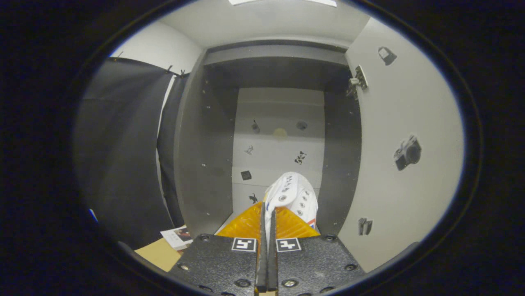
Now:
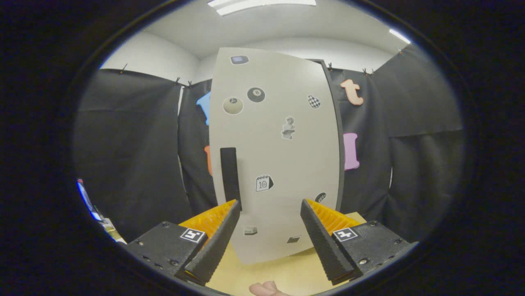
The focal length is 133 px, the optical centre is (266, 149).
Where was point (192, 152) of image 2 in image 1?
[169, 149]
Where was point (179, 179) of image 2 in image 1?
[156, 178]
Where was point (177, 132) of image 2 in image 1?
[160, 125]
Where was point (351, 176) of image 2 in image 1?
hidden
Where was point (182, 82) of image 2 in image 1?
[174, 71]
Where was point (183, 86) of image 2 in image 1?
[174, 75]
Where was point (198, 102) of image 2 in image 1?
hidden
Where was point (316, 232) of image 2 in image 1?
on the gripper
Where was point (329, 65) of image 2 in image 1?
hidden
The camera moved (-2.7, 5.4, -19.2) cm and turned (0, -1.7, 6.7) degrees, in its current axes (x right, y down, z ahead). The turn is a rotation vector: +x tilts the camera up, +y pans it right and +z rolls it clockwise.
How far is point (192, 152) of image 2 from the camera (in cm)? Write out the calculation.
Match in image 1: (169, 149)
Lens distortion: too large to triangulate
Depth by eye ≈ 95.6 cm
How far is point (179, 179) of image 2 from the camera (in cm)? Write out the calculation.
Match in image 1: (156, 178)
Lens distortion: too large to triangulate
Depth by eye ≈ 91.0 cm
